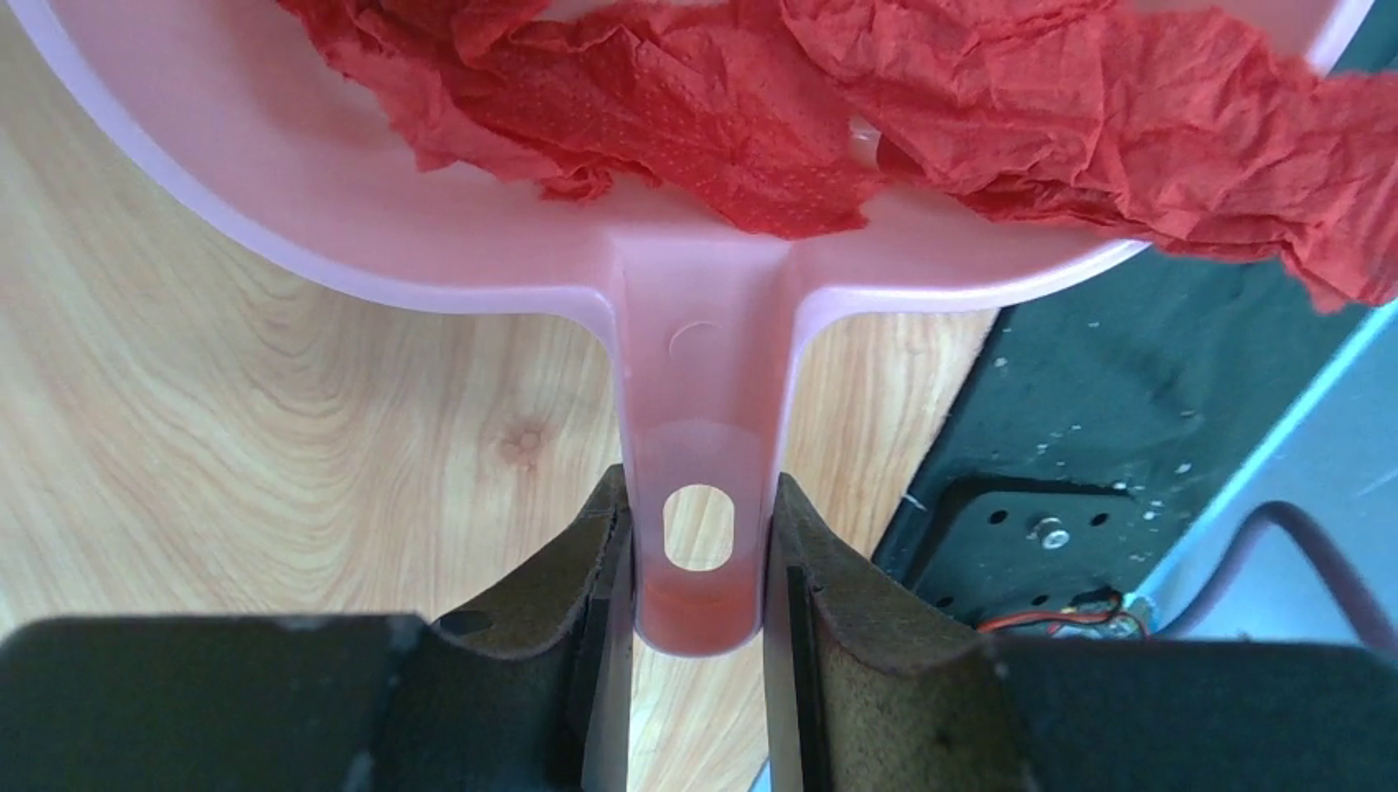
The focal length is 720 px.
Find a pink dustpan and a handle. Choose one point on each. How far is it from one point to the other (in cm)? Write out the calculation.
Pink dustpan: pixel (197, 75), depth ≈ 8.8 cm
Handle: pixel (706, 306), depth ≈ 10.3 cm
Difference across the image ≈ 6.9 cm
Depth difference = 10.3 − 8.8 = 1.5 cm
Straight-line distance = √(difference across the image² + depth difference²) = √(6.9² + 1.5²) = 7.1 cm
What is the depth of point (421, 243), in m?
0.097
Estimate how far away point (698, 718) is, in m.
0.273
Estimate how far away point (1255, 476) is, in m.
0.246
